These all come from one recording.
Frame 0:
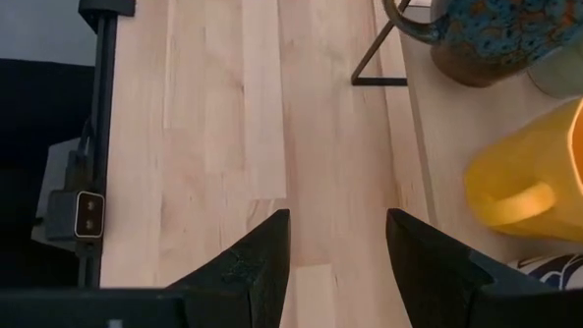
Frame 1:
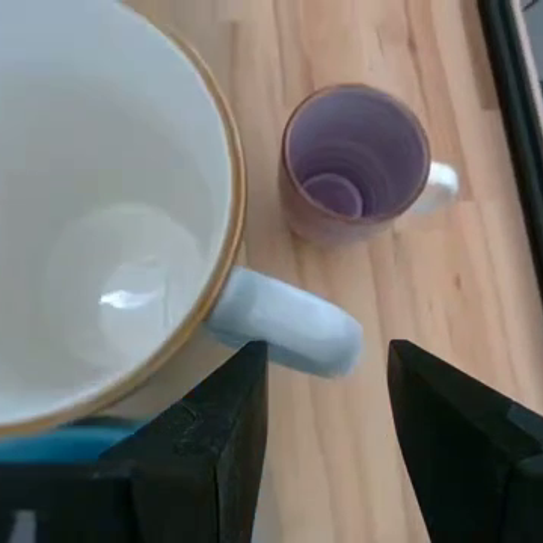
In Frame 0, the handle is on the right.
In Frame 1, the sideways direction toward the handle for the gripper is right.
